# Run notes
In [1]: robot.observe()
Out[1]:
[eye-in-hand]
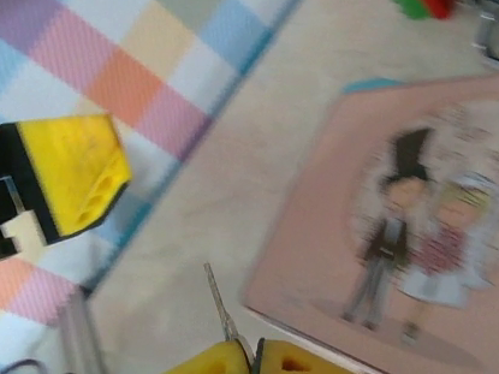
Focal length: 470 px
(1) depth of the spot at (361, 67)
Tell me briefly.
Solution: The spot at (361, 67) sits 511 millimeters from the camera.
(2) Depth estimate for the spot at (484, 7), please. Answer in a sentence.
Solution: Along the camera's viewing axis, the spot at (484, 7) is 393 millimeters out.
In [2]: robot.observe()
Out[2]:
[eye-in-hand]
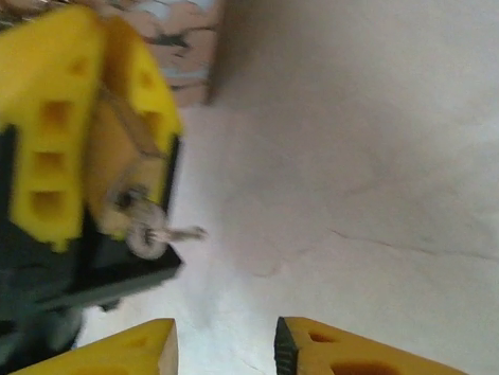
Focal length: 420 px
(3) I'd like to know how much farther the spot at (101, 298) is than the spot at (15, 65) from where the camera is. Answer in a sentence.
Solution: The extra depth of the spot at (101, 298) over the spot at (15, 65) is 42 millimeters.
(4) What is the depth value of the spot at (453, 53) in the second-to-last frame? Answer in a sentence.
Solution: By my estimate, the spot at (453, 53) in the second-to-last frame is 420 millimeters from the camera.
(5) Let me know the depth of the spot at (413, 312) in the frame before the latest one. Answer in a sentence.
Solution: The depth of the spot at (413, 312) in the frame before the latest one is 227 millimeters.
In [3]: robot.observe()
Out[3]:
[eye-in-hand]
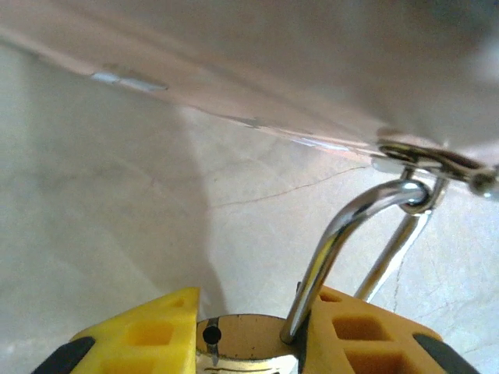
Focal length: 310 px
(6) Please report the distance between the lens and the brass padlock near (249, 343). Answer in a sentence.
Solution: The camera is separated from the brass padlock near (249, 343) by 77 millimeters.
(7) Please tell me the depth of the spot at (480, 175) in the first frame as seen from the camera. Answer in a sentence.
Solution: The spot at (480, 175) in the first frame is at a depth of 238 millimeters.
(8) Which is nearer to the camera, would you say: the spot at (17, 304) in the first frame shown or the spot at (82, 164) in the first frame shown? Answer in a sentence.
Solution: Of the spot at (17, 304) in the first frame shown and the spot at (82, 164) in the first frame shown, the lower depth value goes to the spot at (82, 164) in the first frame shown.
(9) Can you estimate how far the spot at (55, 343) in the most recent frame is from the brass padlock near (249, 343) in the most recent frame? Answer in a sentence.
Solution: The brass padlock near (249, 343) in the most recent frame and the spot at (55, 343) in the most recent frame sit about 59 millimeters from each other.
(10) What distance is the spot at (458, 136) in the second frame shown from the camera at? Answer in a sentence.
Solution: From where the picture was taken, the spot at (458, 136) in the second frame shown is about 123 millimeters away.
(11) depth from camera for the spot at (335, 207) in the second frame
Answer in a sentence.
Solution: The distance between the lens and the spot at (335, 207) in the second frame is 166 millimeters.
